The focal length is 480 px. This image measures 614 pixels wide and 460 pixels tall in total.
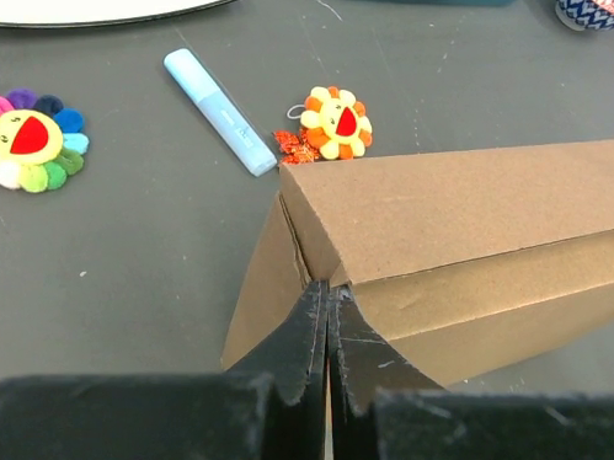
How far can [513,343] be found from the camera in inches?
9.22

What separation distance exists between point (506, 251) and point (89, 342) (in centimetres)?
25.1

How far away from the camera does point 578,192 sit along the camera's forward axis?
0.187 metres

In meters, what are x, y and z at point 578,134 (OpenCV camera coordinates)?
(0.301, -0.106, 0.518)

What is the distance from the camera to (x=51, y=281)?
303mm

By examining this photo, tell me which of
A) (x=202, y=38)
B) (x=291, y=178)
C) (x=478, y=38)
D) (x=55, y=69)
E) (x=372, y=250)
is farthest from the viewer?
(x=478, y=38)

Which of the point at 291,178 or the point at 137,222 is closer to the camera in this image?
the point at 291,178

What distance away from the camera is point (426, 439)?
0.102 ft

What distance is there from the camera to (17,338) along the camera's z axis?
0.938 ft

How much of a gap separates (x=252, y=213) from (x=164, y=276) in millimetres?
79

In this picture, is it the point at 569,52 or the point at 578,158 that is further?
the point at 569,52

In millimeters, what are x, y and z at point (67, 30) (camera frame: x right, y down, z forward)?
(-185, -154, 375)

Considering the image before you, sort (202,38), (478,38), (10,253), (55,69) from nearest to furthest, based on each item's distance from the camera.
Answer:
(10,253) → (55,69) → (202,38) → (478,38)

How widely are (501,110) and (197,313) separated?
1.214 feet

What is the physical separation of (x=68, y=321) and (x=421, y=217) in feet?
0.781

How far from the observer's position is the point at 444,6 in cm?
53.1

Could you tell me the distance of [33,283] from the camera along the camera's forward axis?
0.300 meters

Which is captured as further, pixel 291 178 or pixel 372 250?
pixel 291 178

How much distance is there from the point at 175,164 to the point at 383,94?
0.207m

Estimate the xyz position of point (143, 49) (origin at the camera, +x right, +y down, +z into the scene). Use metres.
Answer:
(-0.131, -0.145, 0.389)

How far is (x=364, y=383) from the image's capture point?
2.94 inches

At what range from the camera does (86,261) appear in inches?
12.36

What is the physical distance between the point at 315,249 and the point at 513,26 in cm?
53.2
